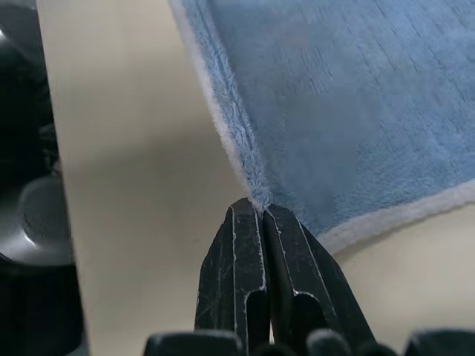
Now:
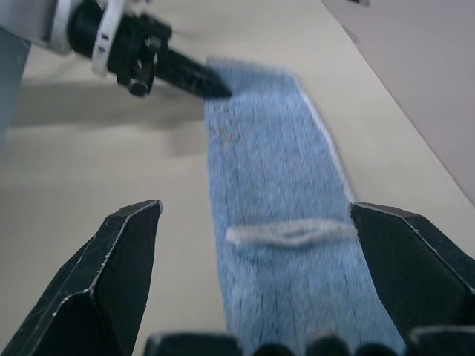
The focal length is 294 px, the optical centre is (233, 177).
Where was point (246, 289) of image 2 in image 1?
out of view
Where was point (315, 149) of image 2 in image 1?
out of view
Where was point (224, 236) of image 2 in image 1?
out of view
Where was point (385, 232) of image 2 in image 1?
on the gripper
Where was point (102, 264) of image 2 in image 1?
on the gripper
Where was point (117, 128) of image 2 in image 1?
out of view
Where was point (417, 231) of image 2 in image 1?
on the gripper
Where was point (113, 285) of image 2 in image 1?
on the gripper
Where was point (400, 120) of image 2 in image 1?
out of view
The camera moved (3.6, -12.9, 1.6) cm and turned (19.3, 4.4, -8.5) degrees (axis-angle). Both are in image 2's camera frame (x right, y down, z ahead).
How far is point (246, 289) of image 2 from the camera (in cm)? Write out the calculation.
Same point in image 1: out of view, so can't triangulate
Depth ~ 19.1 cm
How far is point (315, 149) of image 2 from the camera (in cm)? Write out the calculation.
Same point in image 1: out of view, so can't triangulate
Depth ~ 26.6 cm
